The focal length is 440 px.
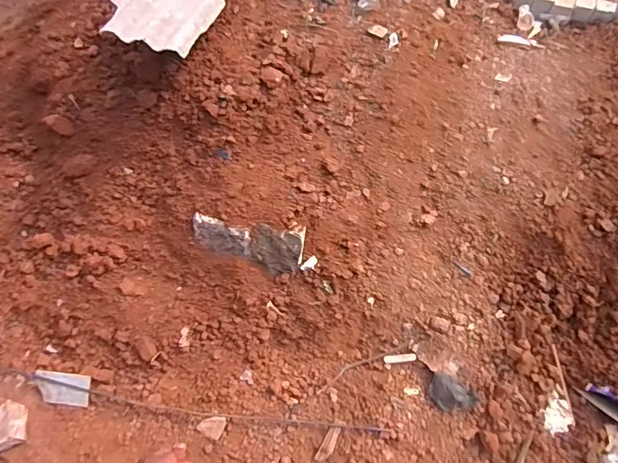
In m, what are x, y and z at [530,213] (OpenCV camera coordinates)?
(0.731, -0.060, 1.440)

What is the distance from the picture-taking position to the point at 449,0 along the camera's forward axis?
166.8 cm

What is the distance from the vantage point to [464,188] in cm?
149.8

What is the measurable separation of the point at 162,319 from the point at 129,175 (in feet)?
1.615

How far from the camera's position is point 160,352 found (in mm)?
1456

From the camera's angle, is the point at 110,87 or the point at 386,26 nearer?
the point at 110,87

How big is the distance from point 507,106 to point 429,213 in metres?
0.478

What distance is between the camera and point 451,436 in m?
1.367

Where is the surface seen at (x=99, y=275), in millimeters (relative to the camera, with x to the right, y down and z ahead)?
(-692, 145, 1475)

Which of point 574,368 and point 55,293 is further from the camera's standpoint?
point 55,293

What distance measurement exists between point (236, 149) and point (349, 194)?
0.400 metres

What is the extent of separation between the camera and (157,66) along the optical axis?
1.390 meters

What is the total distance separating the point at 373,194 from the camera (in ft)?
4.921

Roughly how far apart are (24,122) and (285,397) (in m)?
1.355

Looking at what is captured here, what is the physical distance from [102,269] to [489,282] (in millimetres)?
1282

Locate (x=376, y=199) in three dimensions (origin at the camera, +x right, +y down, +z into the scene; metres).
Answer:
(0.232, -0.110, 1.497)

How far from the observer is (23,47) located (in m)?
1.597

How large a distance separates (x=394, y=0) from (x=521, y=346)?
130.1cm

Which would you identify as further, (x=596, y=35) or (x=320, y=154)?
(x=596, y=35)

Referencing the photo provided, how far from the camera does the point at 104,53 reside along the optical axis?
4.704 ft

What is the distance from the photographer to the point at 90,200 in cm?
149.2
